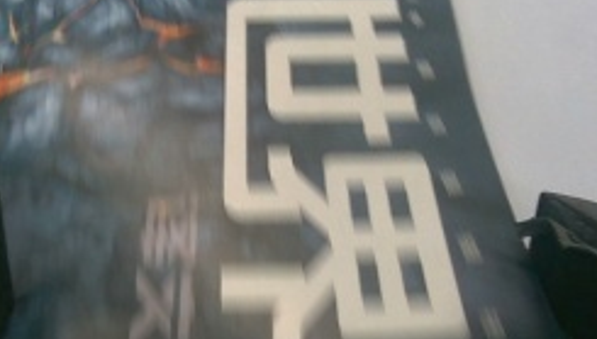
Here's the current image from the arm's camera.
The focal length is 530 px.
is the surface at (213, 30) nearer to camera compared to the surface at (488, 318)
No.
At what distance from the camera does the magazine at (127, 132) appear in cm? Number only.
9.9
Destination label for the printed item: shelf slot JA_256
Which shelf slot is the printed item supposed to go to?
It should go to shelf slot JA_256.
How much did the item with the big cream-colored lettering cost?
I can't tell its price from the photo.
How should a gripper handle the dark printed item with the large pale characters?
Hold it gently and keep it flat so that the printed surface isn't creased or scratched.
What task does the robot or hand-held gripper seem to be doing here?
It seems to be approaching or handling a printed item such as a book, though the exact task isn't clear.
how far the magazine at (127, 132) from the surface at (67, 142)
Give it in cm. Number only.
1.2
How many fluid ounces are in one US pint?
16 fluid ounces
